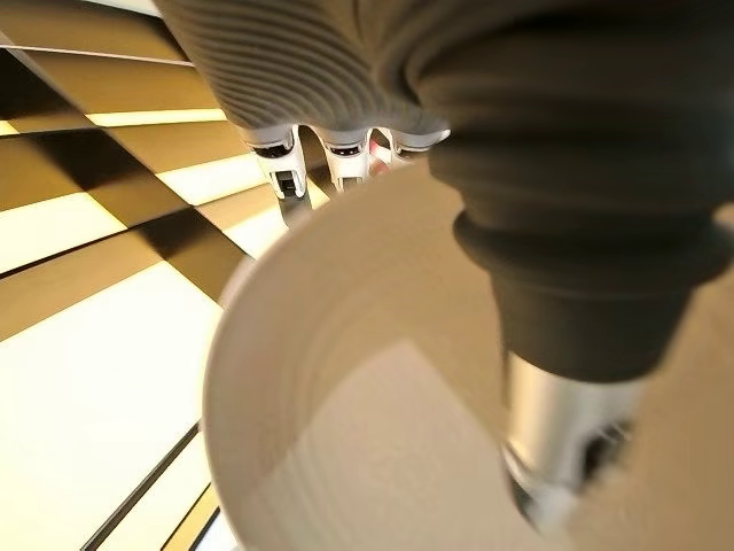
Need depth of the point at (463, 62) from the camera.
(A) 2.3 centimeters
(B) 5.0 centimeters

B

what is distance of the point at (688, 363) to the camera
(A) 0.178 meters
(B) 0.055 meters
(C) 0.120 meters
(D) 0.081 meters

C

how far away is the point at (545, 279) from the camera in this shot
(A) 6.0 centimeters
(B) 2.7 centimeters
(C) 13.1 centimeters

A

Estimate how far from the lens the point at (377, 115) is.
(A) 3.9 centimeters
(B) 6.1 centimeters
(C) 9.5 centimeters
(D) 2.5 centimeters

C

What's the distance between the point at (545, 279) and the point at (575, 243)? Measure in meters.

0.007 meters

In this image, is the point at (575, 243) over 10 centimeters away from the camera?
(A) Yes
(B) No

B

